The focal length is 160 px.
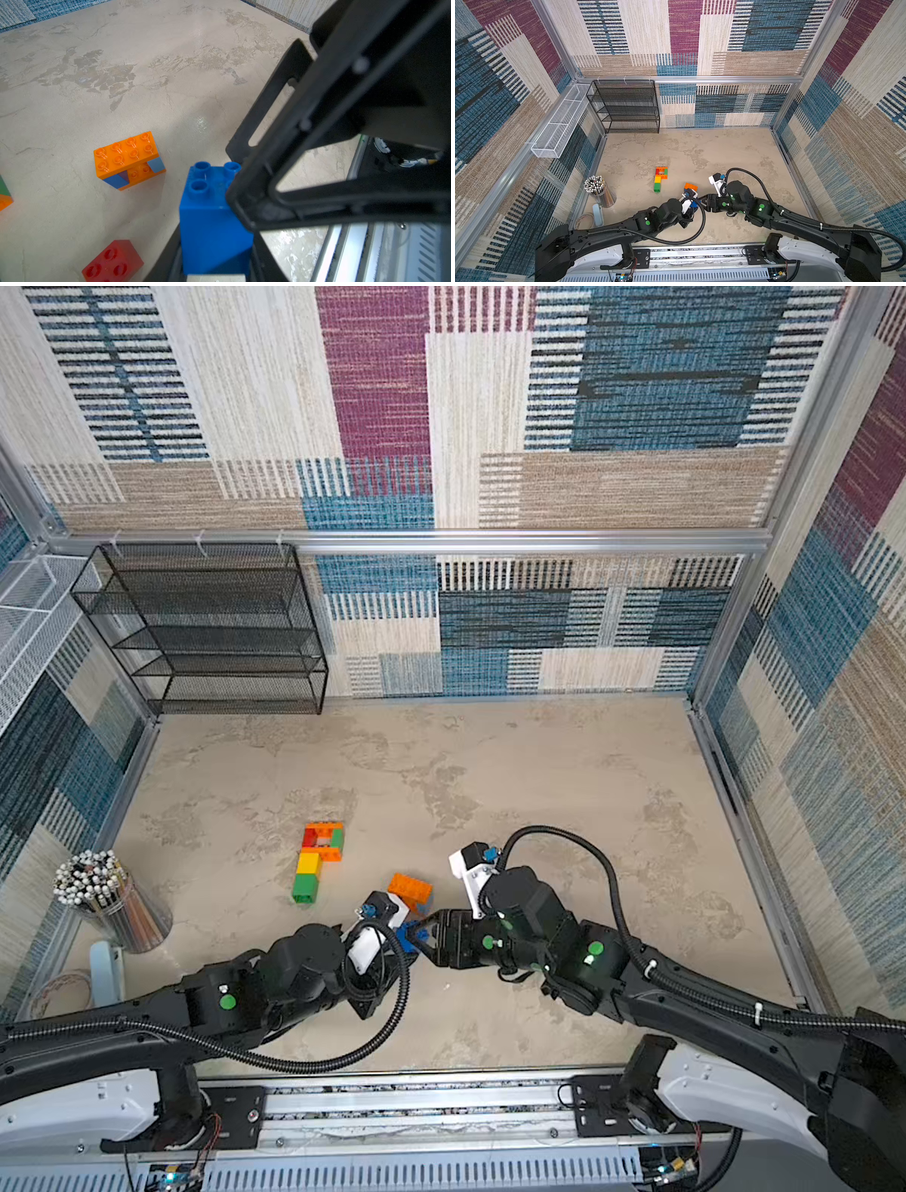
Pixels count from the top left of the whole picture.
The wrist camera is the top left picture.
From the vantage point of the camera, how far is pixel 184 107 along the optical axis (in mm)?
291

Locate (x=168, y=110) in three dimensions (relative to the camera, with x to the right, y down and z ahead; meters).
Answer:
(-0.089, -0.043, 0.283)

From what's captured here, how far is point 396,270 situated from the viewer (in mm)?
196

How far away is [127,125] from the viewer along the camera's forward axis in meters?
0.261

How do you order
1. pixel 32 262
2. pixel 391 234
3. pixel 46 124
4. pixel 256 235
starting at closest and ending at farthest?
1. pixel 256 235
2. pixel 32 262
3. pixel 391 234
4. pixel 46 124

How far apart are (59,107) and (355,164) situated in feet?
1.659

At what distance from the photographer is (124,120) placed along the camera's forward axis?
0.866ft

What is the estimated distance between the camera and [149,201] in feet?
0.679

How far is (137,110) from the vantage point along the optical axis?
0.278 metres

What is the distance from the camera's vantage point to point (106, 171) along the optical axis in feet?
0.550

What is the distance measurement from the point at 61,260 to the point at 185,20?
52.1cm

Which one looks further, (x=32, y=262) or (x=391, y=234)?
(x=391, y=234)

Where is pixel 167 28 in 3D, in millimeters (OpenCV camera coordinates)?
(-133, -266, 415)

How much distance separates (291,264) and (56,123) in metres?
0.386

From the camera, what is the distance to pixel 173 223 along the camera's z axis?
0.646ft

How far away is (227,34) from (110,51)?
28.8 cm
